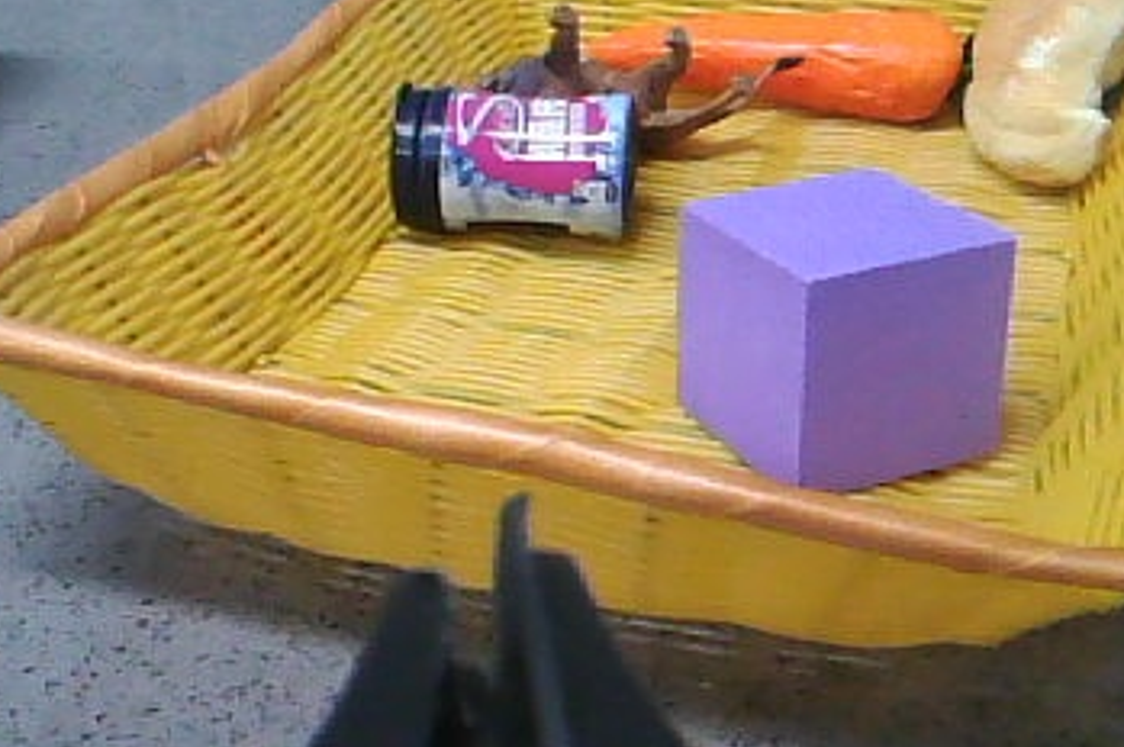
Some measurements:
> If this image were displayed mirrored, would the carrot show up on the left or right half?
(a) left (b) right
(a)
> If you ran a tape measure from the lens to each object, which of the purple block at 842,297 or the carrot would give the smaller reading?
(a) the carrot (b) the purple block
(b)
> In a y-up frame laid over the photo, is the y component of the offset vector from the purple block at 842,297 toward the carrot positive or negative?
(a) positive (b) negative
(a)
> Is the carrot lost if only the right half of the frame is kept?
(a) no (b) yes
(a)
